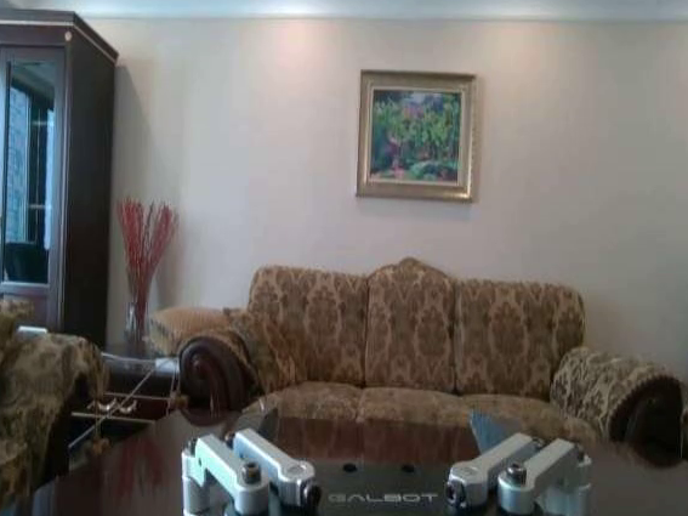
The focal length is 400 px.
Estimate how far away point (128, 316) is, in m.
2.920
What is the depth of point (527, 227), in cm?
270.9
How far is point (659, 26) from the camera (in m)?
2.678
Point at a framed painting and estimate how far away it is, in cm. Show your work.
Location: (416, 115)
Opposite edges: (360, 134), (475, 138)
Apparent span = √((475 - 360)² + (138 - 134)²) = 115 px
True span ≈ 79.8 cm
Depth = focal length · true span / apparent span = 400 · 79.8 / 115 = 277.6 cm
